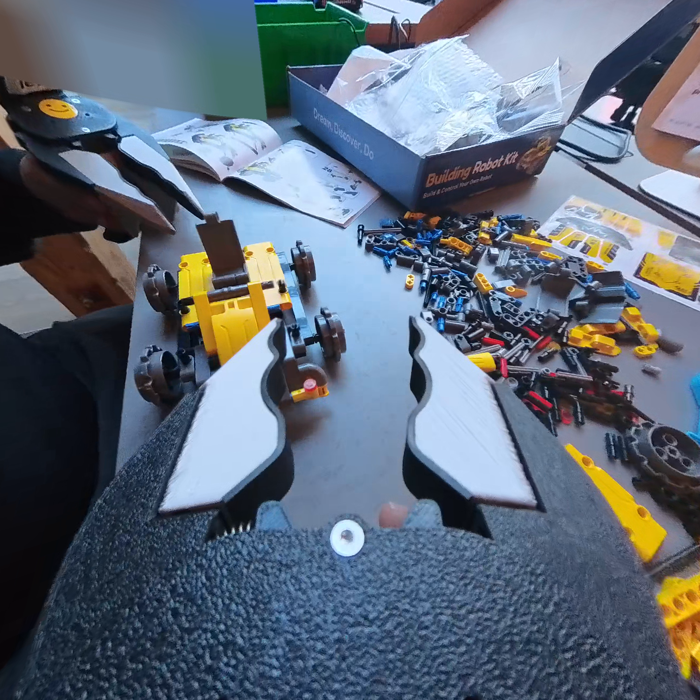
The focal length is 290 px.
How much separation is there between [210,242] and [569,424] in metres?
0.272

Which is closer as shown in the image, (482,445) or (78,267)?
(482,445)

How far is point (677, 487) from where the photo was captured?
0.167 m

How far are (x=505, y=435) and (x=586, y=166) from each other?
1.815 feet

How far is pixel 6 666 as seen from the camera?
200 mm

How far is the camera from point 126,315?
394 mm

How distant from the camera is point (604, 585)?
4.9cm

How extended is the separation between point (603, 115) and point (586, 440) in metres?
0.666

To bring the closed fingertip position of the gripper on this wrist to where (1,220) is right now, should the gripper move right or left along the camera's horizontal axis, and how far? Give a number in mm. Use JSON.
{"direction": "left", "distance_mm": 352}

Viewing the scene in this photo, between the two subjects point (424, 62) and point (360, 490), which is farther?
point (424, 62)

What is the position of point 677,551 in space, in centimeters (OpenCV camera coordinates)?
(17.4, 10.7, 15.6)

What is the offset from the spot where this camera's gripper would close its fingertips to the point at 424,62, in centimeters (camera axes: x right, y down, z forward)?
(9.4, -34.6, 21.5)

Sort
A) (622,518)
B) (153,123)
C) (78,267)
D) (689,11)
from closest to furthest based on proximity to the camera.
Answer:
(622,518)
(689,11)
(153,123)
(78,267)

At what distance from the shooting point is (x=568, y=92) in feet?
1.125

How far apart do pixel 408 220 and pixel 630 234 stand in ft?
0.813

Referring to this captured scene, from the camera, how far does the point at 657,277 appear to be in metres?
0.285

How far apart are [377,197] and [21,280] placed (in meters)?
1.650

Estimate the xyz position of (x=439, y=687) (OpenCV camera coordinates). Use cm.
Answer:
(1.1, 4.3, 3.7)

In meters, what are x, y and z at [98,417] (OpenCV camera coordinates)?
(-0.255, 0.068, 0.298)

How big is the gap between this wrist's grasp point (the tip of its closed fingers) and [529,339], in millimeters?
167

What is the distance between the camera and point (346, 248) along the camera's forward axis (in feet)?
0.987

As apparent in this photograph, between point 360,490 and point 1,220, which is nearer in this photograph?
point 360,490

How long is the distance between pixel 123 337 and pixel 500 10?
0.773 metres

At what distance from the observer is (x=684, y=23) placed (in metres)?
0.338

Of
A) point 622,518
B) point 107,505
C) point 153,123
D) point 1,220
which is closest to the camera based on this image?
point 107,505

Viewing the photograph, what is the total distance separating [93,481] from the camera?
265mm

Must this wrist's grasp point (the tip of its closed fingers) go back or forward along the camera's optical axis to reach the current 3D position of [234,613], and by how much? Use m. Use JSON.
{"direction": "back", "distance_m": 0.110}
